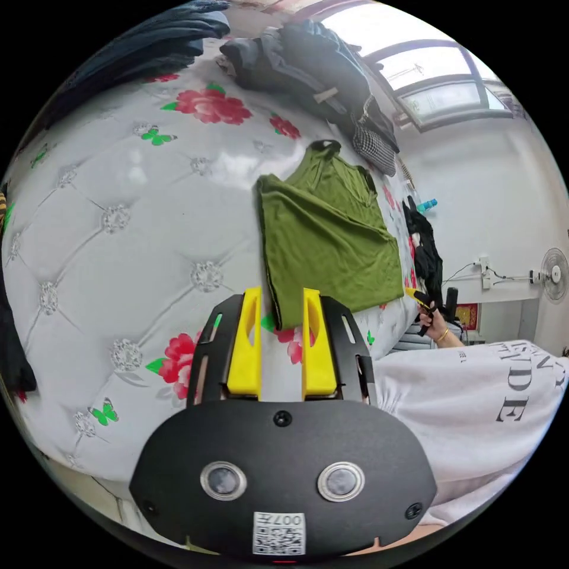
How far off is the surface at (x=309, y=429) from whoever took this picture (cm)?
~4.3 centimetres.
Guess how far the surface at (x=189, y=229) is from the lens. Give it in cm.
~15.8 centimetres.
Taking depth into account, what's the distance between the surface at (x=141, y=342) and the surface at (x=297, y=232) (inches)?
~9.5 inches.
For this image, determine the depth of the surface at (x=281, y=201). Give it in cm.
~22.3 centimetres.
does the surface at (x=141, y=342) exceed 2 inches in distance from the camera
Yes.
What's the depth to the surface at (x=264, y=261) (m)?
~0.210 metres.
